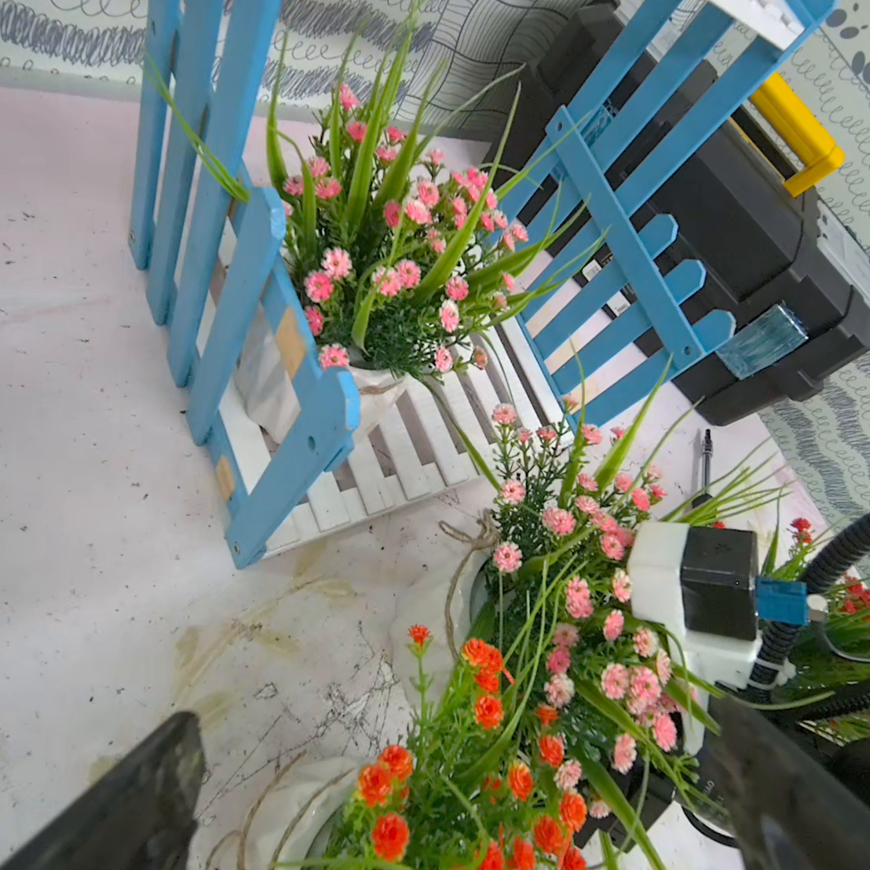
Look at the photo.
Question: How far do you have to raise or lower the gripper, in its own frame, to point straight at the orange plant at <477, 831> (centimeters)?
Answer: down 7.5

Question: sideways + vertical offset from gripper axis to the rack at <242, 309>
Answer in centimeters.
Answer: left 9.1 / up 3.5

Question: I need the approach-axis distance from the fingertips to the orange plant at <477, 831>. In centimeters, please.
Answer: 2.6

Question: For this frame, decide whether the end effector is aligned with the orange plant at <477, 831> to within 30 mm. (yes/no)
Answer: No

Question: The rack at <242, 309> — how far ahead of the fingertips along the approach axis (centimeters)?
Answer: 15.7

